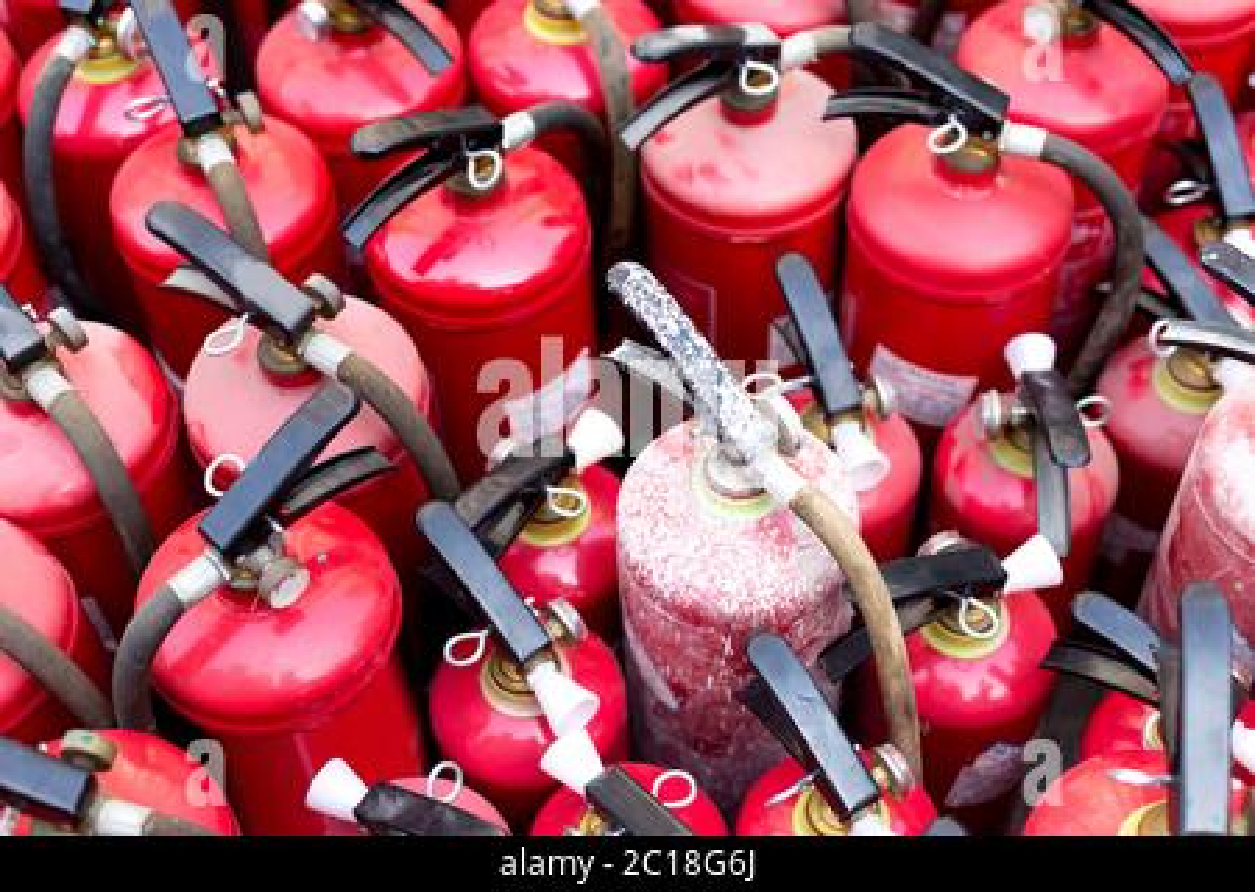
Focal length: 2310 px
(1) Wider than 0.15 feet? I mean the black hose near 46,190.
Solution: no
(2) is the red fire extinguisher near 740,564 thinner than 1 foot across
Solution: yes
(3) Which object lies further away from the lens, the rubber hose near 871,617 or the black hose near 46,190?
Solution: the black hose
